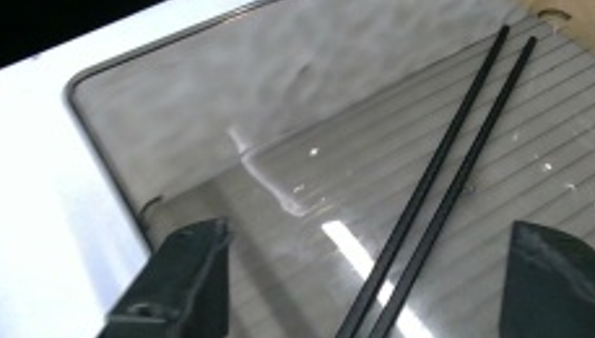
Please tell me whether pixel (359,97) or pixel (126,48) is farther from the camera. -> pixel (126,48)
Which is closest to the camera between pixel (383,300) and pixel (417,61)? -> pixel (383,300)
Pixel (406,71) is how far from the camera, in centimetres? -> 29.2
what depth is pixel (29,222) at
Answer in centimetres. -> 26.2
